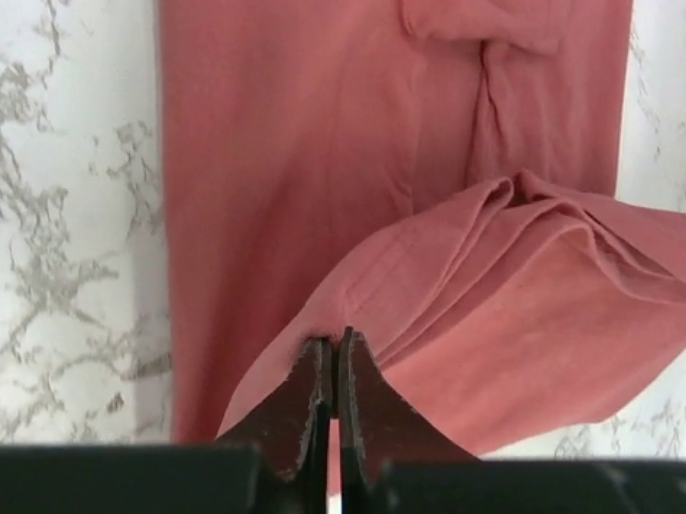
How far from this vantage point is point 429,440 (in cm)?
7.7

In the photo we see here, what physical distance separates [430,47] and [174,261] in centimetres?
15.0

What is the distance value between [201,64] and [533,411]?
0.719 feet

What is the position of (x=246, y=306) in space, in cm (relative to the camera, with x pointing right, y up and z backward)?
(-3.9, -2.0, -23.3)

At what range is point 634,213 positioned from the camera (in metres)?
0.242

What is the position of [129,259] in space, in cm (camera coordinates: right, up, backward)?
(-8.2, -0.1, -21.6)

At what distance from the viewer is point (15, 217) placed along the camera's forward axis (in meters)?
0.196

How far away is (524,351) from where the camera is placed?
0.868 ft

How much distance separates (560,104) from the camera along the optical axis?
0.989ft

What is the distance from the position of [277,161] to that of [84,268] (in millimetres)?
84

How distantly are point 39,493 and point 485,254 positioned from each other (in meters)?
0.197

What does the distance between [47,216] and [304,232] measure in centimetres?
9.8

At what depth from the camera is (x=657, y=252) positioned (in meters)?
0.238

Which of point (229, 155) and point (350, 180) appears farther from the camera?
point (350, 180)

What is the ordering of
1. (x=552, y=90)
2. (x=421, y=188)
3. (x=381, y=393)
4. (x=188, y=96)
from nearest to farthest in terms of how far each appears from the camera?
(x=381, y=393) < (x=188, y=96) < (x=421, y=188) < (x=552, y=90)

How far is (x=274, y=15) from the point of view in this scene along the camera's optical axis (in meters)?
0.224

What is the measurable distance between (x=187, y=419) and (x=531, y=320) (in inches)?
6.19

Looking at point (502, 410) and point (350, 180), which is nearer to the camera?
point (350, 180)

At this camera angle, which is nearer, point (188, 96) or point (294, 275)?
point (188, 96)

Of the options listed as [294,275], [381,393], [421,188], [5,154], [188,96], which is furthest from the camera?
[421,188]

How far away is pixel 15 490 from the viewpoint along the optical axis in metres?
0.032

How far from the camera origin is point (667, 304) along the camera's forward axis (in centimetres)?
26.3

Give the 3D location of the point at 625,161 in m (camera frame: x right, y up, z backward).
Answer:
(0.176, 0.059, -0.353)
